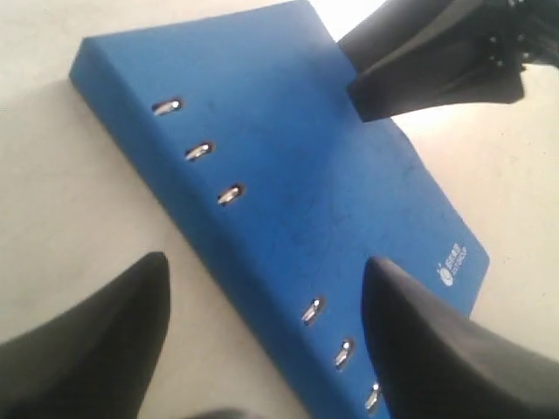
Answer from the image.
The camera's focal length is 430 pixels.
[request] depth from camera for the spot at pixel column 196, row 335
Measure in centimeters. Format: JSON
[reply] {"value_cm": 13.7}
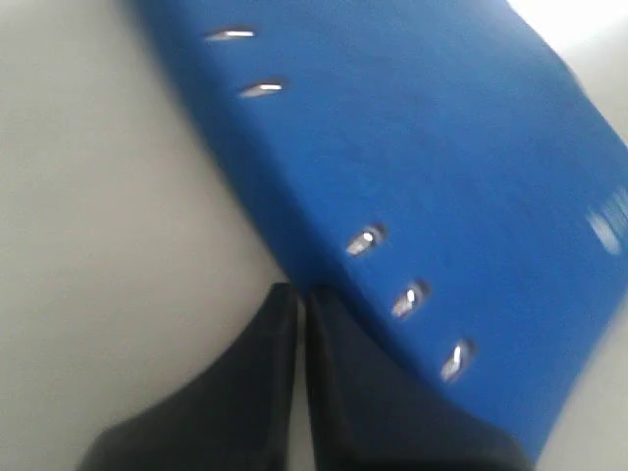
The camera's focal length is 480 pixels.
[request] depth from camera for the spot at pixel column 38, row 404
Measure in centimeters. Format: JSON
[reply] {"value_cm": 9.9}
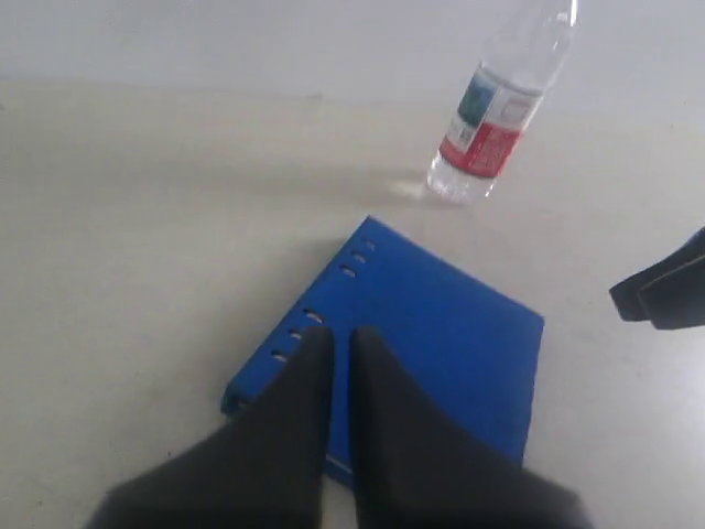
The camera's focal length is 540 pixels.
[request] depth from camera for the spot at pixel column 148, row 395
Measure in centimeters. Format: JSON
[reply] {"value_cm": 25.6}
